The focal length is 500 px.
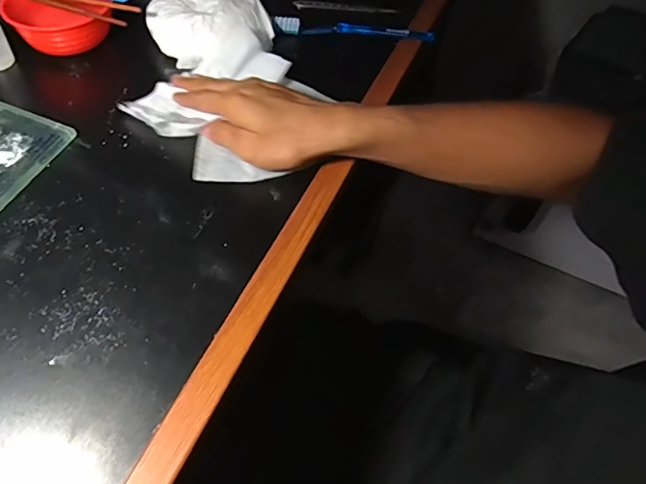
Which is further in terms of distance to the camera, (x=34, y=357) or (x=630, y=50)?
(x=630, y=50)

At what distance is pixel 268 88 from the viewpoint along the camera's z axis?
0.414 meters

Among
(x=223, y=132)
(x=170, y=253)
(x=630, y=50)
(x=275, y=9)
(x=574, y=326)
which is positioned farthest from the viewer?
(x=574, y=326)

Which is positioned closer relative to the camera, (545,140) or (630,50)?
(545,140)

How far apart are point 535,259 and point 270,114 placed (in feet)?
3.681

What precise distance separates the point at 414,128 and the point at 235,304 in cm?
19.6

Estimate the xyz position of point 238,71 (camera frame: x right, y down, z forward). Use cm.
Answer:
(-8.7, -17.5, 48.2)

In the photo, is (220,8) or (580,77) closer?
(220,8)

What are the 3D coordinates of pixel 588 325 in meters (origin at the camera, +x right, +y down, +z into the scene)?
(0.623, 0.189, 1.292)

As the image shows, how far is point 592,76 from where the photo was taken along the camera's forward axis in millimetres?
977

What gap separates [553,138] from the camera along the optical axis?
0.402m

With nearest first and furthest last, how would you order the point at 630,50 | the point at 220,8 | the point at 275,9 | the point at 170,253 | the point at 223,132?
1. the point at 170,253
2. the point at 223,132
3. the point at 220,8
4. the point at 275,9
5. the point at 630,50

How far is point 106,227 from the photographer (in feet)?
1.234

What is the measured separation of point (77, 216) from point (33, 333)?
0.319 feet

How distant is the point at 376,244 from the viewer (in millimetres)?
1401

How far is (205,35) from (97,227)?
0.756 ft

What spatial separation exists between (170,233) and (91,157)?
0.366ft

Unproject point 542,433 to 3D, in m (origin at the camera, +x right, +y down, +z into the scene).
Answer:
(0.157, 0.136, 0.401)

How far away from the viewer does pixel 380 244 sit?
1400 mm

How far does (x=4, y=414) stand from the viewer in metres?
0.297

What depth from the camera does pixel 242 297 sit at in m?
0.357

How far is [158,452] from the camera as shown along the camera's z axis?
300 millimetres

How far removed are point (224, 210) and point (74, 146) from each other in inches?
6.06
